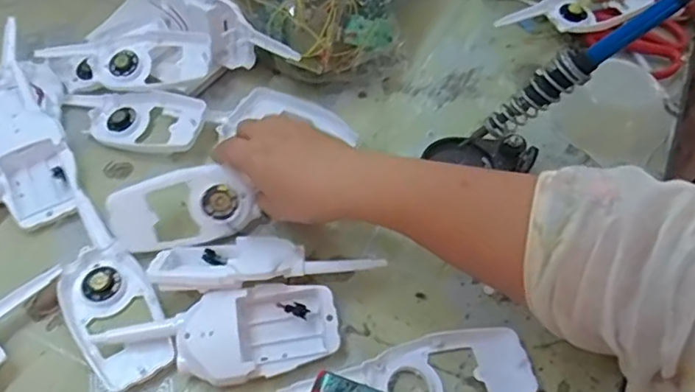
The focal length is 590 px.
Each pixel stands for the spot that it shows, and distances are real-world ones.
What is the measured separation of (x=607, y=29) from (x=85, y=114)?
1.657ft

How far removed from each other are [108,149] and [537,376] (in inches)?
15.68

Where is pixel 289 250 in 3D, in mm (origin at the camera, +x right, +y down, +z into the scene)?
(-42, 39, 427)

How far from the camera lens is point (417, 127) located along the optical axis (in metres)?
0.546

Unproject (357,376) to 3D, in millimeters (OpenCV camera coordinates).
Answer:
(7, 121, 397)

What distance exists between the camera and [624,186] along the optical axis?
13.60 inches

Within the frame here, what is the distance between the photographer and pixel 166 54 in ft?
1.891

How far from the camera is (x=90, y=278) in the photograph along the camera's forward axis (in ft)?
1.440

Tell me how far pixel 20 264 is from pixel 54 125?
117mm

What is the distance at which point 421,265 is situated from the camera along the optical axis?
0.458 metres

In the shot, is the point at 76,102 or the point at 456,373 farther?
the point at 76,102

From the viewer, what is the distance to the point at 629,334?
328 millimetres

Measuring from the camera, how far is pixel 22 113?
504 mm

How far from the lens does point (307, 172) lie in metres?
0.397

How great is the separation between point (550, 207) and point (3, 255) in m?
0.413

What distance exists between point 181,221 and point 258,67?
17.4 centimetres

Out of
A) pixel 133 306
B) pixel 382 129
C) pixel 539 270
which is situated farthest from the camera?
pixel 382 129

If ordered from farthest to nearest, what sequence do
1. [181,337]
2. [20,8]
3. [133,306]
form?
[20,8]
[133,306]
[181,337]

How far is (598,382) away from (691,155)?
0.760m

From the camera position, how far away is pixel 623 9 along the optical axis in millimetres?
615

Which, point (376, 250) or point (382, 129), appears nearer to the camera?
point (376, 250)

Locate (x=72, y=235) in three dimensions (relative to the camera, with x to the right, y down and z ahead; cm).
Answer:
(-22.7, 3.3, 48.8)

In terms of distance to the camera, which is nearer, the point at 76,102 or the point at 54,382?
the point at 54,382
